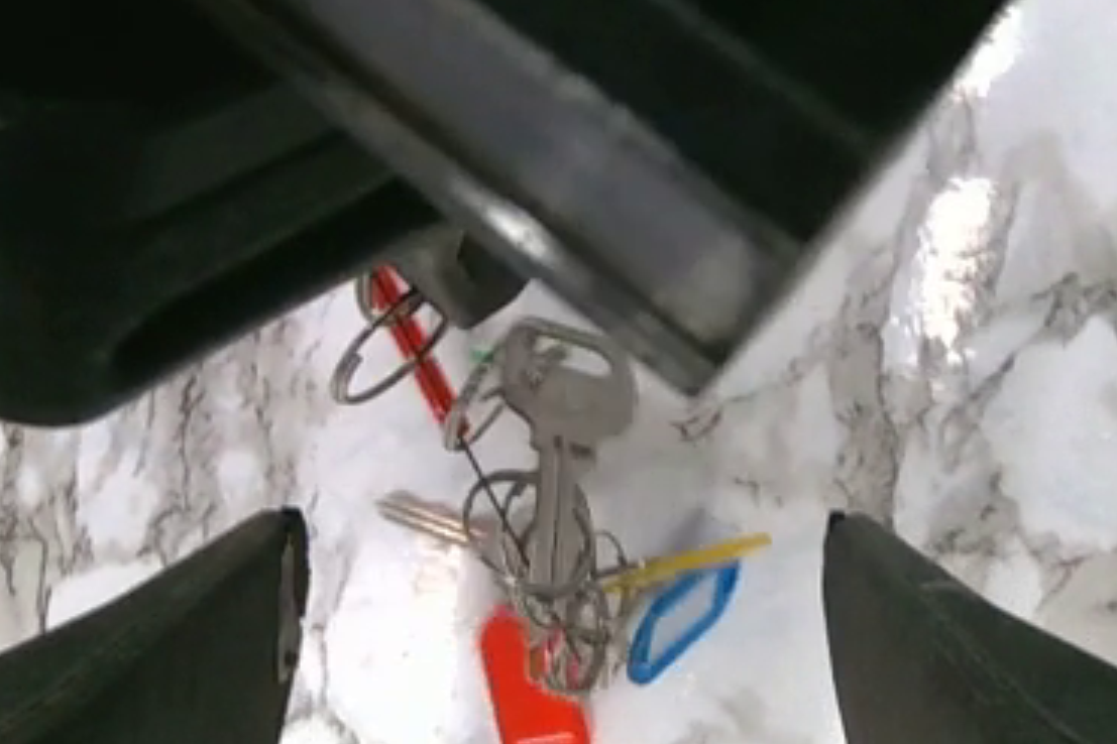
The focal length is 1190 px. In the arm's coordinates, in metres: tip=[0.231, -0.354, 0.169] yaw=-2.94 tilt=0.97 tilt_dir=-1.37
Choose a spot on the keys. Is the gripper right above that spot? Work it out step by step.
Keys: pixel (543, 618)
Going straight down, the gripper lands at: (587, 521)
Error right in the picture ≈ -0.011 m
Error up in the picture ≈ -0.024 m
Picture right, in the arm's axes = (cos(yaw), sin(yaw)) = (cos(-2.94), sin(-2.94)) = (-0.980, -0.200)
Picture up, in the arm's axes = (-sin(yaw), cos(yaw)) = (0.200, -0.980)
Move = error right × picture right + error up × picture up = -0.011 × (-0.980, -0.200) + (-0.024) × (0.200, -0.980) = (0.006, 0.026) m
Goal = tip + move = (0.231, -0.354) + (0.006, 0.026) = (0.237, -0.328) m
Distance to move = √(0.006² + 0.026²) = 0.027 m
Lined up (within 0.02 m)? 0.027 ≥ 0.02, so no
